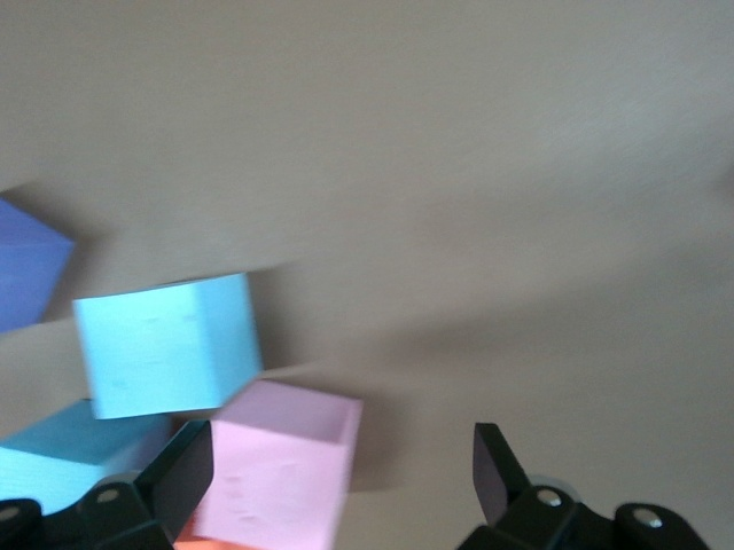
How distant is the light blue block seen at 169,348 from the gripper fingertips?
A. 15.1 cm
B. 9.8 cm
B. 9.8 cm
How far do you have to raise or lower the gripper, in its own frame, to point straight at the purple block seen at 34,252?
A. 7.0 cm up
B. 7.0 cm down
A. 7.0 cm up
Could you tell me how far to the left or right the pink block seen at 283,438 is from the fingers?
A. 3.0 cm to the left
B. 3.0 cm to the right
A. 3.0 cm to the left
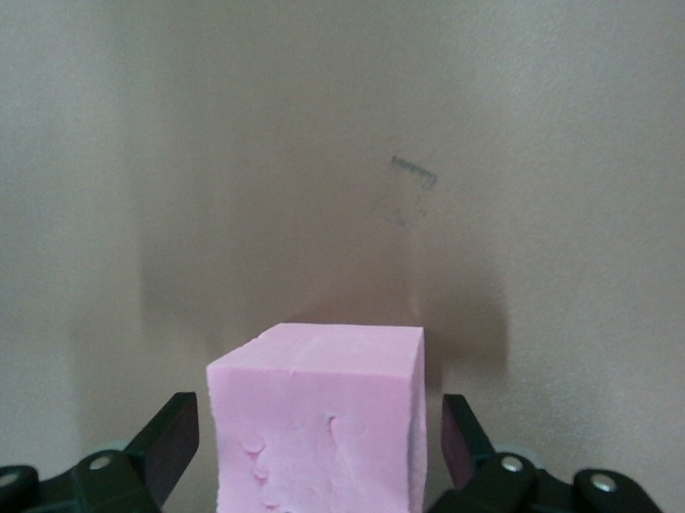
How distant is the pink block from the gripper fingertips?
A. 5.3 cm
B. 2.5 cm
A. 5.3 cm
